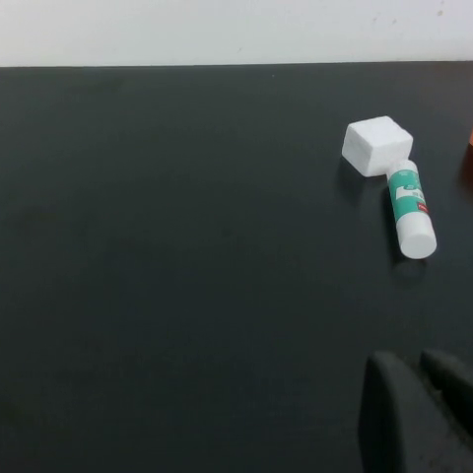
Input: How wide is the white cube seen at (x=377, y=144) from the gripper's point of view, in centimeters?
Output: 4.3 cm
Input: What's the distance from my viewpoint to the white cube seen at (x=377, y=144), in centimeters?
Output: 43.0 cm
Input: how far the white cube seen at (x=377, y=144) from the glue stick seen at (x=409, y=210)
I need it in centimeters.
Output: 6.9 cm
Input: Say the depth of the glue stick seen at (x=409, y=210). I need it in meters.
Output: 0.383 m
